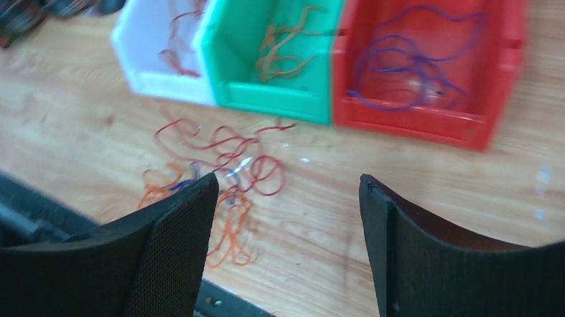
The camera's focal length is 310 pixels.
To center the gripper on the red bin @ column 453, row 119, go left or right? Right
Along the direction of approach, how far does the red bin lie ahead of the tips? Round it. Approximately 8 cm
